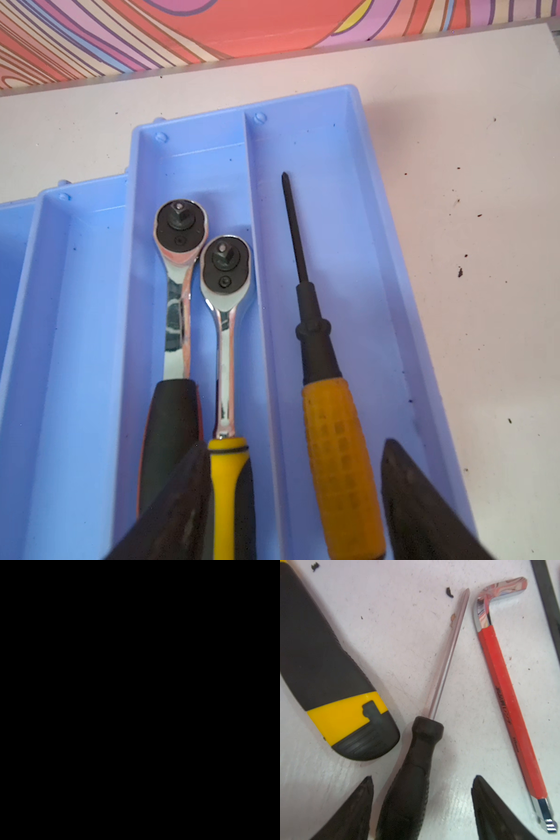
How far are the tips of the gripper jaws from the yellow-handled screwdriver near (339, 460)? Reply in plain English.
Around 2.1 centimeters, I'd say.
